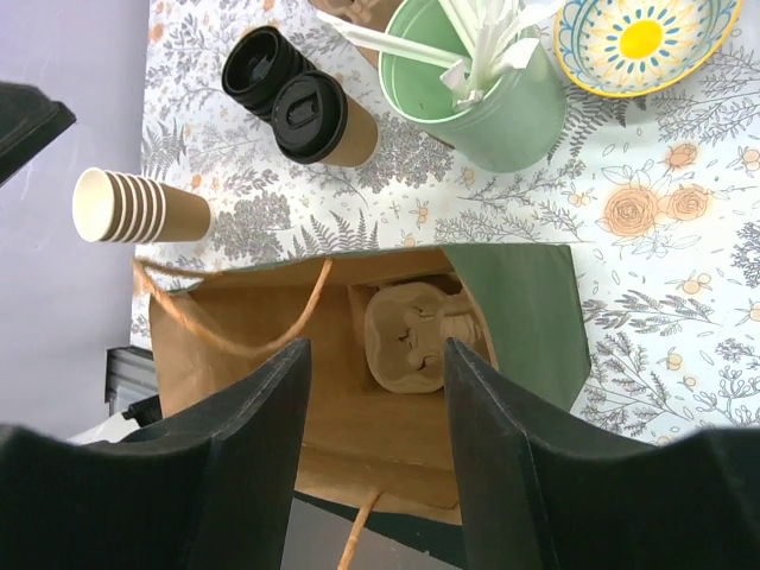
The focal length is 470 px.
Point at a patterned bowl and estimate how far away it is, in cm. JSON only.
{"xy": [640, 36], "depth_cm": 38.1}
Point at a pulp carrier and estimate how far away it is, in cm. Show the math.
Position in the image: (415, 340)
Edge pixels: (414, 281), (432, 390)
Span in pixels = √((432 − 414)² + (390 − 281)²) = 110 px
Real span ≈ 10.6 cm
Distance from the camera = focal length × real span ÷ span in pixels = 470 × 10.6 ÷ 110 = 45.3 cm
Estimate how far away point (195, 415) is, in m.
0.086
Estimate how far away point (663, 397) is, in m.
0.382
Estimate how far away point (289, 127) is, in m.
0.454
